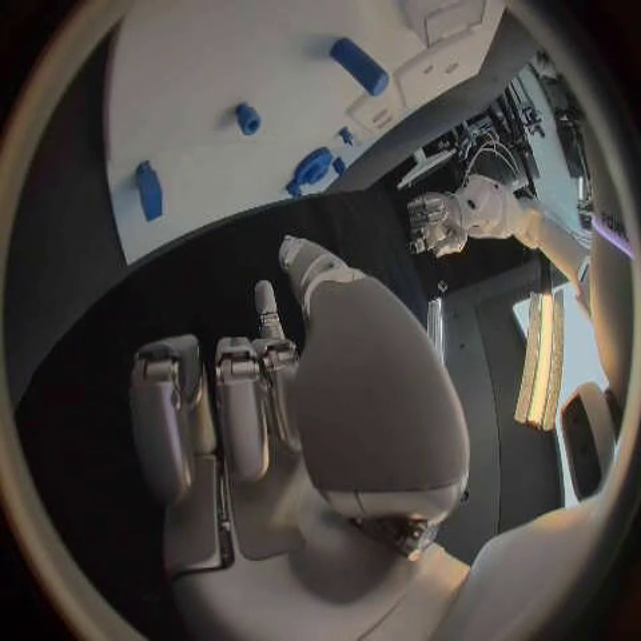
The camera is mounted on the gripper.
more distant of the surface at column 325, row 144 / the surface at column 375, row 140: The surface at column 375, row 140.
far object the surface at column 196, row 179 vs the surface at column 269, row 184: The surface at column 269, row 184.
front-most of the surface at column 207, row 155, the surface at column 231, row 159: The surface at column 207, row 155.
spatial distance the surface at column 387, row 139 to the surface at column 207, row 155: 35.8 centimetres.
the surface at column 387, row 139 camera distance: 28.4 centimetres.
